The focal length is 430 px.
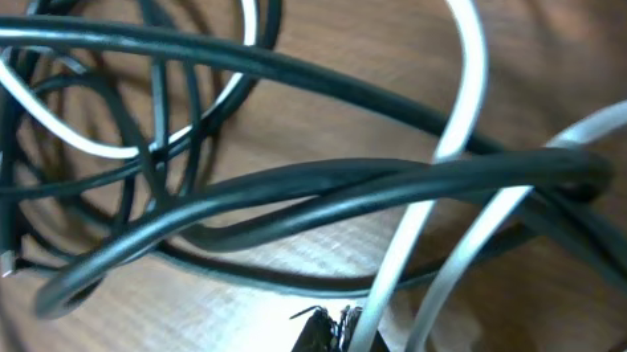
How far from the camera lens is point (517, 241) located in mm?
108

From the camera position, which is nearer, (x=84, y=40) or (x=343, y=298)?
(x=84, y=40)

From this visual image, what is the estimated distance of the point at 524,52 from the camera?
0.387 ft

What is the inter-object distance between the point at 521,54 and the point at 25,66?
172mm

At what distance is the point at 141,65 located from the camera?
15.7 cm

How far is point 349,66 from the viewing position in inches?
5.24

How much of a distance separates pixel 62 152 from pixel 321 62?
4.11 inches

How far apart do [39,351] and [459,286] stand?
0.16 m

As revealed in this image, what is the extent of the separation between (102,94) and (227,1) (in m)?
0.05

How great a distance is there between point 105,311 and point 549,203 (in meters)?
0.15

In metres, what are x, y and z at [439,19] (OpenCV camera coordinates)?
(0.037, -0.046, 0.126)

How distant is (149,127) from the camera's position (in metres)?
0.15

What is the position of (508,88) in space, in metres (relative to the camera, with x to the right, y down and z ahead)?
(0.054, -0.024, 0.118)

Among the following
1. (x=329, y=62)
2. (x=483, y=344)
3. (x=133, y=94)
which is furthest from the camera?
(x=133, y=94)

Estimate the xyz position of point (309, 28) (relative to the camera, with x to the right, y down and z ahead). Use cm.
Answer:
(-0.1, -4.7, 13.8)

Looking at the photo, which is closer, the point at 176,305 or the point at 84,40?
the point at 84,40

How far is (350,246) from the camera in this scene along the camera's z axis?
0.13 metres

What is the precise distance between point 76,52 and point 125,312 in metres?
0.10

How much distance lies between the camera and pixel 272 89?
141mm

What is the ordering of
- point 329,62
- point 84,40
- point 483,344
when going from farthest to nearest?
1. point 329,62
2. point 483,344
3. point 84,40

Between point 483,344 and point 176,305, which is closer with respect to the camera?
point 483,344

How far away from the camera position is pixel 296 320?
0.434 ft

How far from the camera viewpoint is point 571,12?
115mm
